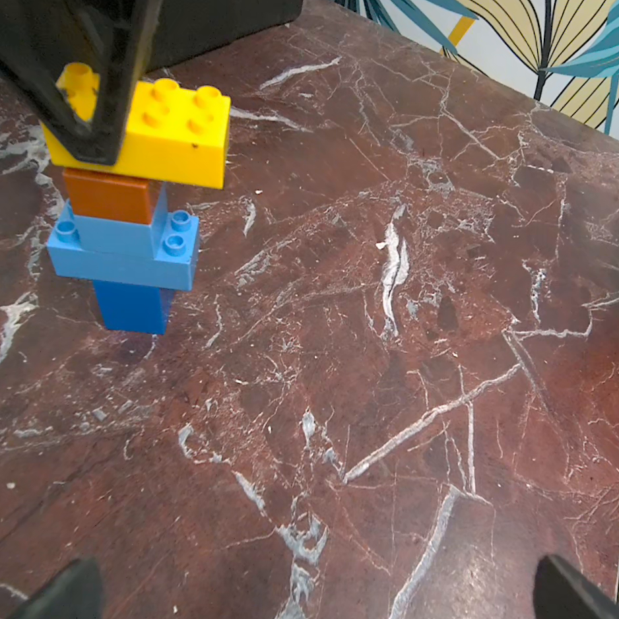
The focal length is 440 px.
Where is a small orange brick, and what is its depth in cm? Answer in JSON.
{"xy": [110, 196], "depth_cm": 18.1}
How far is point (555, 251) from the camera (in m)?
0.370
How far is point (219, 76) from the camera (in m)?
0.428
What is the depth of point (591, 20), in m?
0.518
